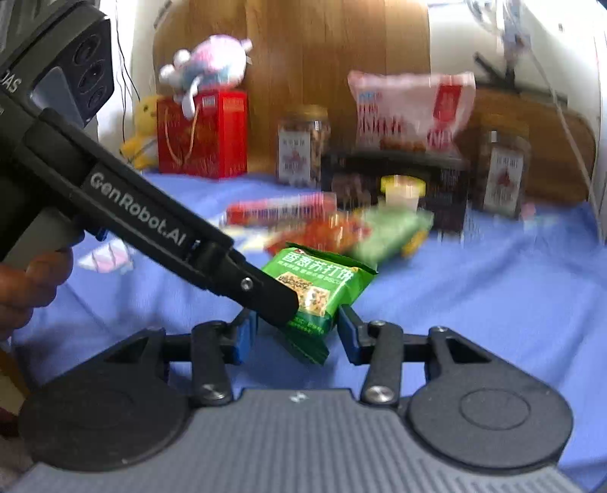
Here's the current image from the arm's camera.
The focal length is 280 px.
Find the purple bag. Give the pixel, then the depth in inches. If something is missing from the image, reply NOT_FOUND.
NOT_FOUND
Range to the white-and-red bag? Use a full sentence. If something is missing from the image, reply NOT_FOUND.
In camera coordinates, the white-and-red bag has a depth of 16.1 inches.
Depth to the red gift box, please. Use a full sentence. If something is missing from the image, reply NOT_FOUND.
The red gift box sits 21.0 inches from the camera.
